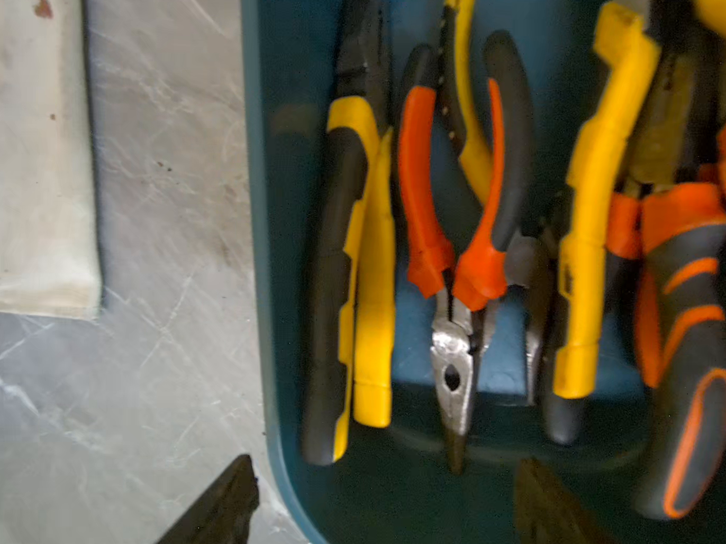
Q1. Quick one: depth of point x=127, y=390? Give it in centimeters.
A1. about 22.0 cm

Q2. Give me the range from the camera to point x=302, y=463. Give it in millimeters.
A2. about 122 mm

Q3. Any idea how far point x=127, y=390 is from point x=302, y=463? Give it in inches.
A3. about 6.1 in

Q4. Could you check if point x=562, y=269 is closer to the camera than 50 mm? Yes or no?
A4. no

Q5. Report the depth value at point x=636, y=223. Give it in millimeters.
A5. about 119 mm

